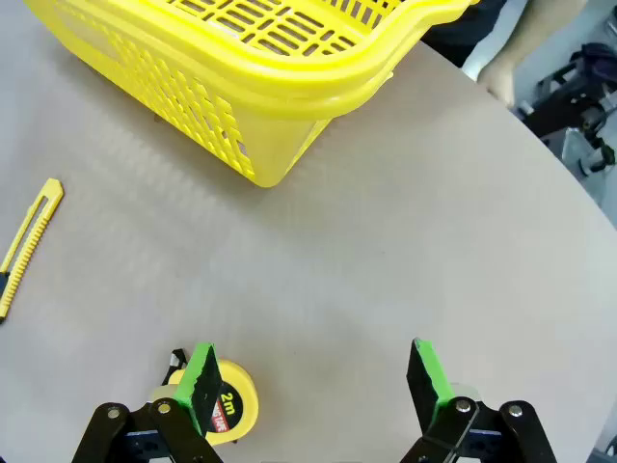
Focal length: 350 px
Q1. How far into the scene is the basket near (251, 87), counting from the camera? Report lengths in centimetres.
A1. 7.7cm

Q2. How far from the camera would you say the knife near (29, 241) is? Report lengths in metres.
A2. 0.222m

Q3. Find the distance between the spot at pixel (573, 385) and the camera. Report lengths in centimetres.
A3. 26.9cm

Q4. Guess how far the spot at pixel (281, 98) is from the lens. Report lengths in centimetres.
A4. 7.8cm

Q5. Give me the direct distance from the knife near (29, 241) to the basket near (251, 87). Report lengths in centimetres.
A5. 26.3cm

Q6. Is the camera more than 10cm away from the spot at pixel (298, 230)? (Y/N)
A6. Y

